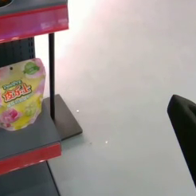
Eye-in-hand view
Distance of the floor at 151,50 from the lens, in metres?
2.087 metres

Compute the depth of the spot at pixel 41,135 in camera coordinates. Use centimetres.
77.3 centimetres

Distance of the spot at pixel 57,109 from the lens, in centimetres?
150.9 centimetres

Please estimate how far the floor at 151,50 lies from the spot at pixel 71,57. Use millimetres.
612 millimetres

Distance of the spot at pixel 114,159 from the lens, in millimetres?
1408 millimetres

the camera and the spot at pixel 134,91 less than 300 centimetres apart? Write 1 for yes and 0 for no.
1

